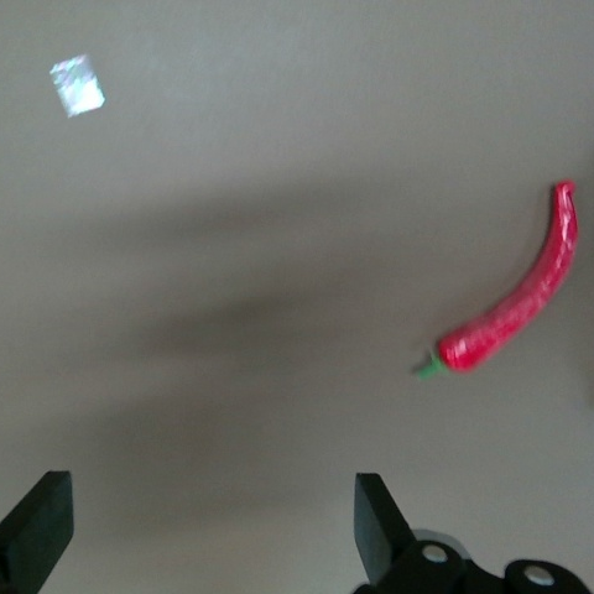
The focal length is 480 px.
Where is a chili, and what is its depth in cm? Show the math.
Pixel: (514, 303)
Edges: (454, 372), (576, 210)
Size in the image = √((576 − 454)² + (372 − 210)²) = 203 px
Actual size ≈ 14.7 cm
Depth = focal length × actual size ÷ size in the image = 480 × 14.7 ÷ 203 = 34.8 cm
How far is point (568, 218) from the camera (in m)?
0.346
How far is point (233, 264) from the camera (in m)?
0.356
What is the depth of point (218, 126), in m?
0.323
